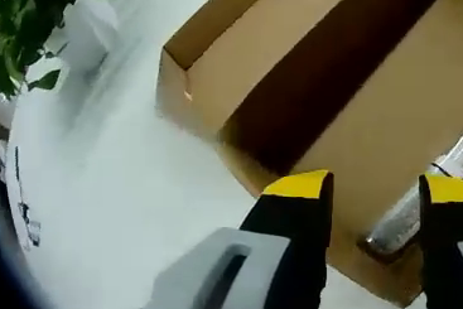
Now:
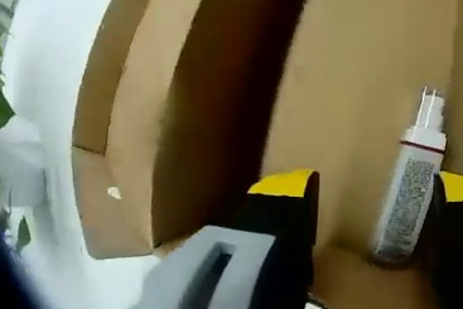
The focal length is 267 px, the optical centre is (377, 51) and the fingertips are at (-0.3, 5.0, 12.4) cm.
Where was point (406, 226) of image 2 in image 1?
[403, 226]
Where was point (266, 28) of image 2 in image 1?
[365, 47]
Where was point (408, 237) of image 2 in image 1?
[401, 235]
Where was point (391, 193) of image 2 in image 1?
[402, 200]
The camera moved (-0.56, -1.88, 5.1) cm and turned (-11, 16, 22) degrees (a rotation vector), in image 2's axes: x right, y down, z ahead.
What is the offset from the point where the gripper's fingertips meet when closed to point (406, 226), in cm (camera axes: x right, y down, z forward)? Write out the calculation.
In image 1: (403, 226)
Lens distortion: large, but it mostly cancels out here
Corrected for the turn = (403, 226) rotated by (11, -16, -22) degrees = (379, 153)
Parallax in y = 153 - 226 = -73 px
Pixels from centre = 153 - 51 = 102 px
Depth = (focal length * move down - pixels from centre * move ahead) / parallax = (267 * (-1.88) - 102 * 5.1) / (-73) = (-501.96 - 520.2) / (-73) = -1022.16 / (-73) = 14.0 cm
Right of the camera ~ 1.9 cm
Down from the camera ~ 11.0 cm
From the fingertips = (right, down, depth) - fingertips = (1.9, 11.0, 14.0) - (-0.3, 5.0, 12.4) = (2.2, 6.0, 1.6) cm
Between the fingers? no
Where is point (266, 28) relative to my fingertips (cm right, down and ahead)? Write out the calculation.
In image 1: (365, 47)
Lens distortion: too large to triangulate
Estimated depth ~ 17.7 cm
Right of the camera ~ -7.8 cm
Down from the camera ~ -1.6 cm
From the fingertips = (right, down, depth) - fingertips = (-7.8, -1.6, 17.7) - (-0.3, 5.0, 12.4) = (-7.5, -6.6, 5.3) cm
Between the fingers? no
